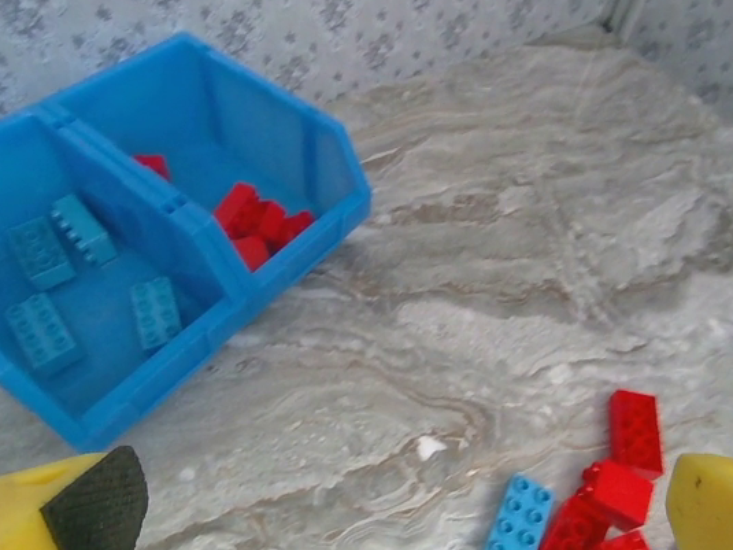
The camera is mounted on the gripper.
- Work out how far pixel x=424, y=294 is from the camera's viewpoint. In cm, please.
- About 49.5 centimeters from the camera.
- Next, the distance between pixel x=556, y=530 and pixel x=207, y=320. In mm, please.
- About 291 millimeters.
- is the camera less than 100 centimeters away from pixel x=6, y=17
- yes
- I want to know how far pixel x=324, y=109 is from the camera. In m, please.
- Somewhere near 0.644 meters.
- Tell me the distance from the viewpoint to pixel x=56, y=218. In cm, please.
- Roughly 49.1 centimeters.
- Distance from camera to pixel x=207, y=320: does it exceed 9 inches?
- yes
